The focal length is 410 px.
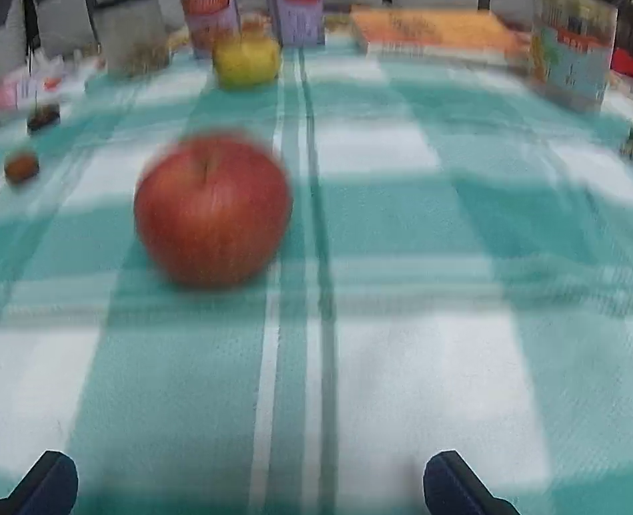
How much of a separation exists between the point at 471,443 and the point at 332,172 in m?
0.171

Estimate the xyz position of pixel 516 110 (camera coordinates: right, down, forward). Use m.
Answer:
(0.184, -0.139, 0.326)

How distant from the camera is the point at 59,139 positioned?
0.337m

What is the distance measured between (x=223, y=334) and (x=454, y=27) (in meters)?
0.497

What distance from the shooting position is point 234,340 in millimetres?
160

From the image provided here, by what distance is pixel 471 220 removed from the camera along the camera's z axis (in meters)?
0.210

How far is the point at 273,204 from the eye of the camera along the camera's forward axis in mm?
167

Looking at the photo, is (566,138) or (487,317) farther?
(566,138)

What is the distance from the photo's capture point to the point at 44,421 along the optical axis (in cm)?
13.1

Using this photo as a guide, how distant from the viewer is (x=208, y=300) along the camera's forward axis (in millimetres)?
175

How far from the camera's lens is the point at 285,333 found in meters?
0.162

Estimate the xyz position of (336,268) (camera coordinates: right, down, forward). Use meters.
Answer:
(0.009, 0.005, 0.187)

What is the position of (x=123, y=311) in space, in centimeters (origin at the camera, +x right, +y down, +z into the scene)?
(-8.8, 2.3, 17.3)

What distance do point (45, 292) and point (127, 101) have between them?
0.277 metres

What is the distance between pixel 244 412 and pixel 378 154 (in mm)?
185

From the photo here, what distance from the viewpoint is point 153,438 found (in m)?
0.128

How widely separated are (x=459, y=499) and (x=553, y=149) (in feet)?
0.932

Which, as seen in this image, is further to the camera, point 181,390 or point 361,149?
point 361,149

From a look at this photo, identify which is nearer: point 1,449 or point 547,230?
point 1,449

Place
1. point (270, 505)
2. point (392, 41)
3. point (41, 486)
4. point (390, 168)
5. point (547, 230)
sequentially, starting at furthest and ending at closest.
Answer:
point (392, 41) → point (390, 168) → point (547, 230) → point (270, 505) → point (41, 486)

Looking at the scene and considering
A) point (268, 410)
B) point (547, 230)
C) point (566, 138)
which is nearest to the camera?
point (268, 410)

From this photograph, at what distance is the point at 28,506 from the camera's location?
6.1cm

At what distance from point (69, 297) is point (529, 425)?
0.217m
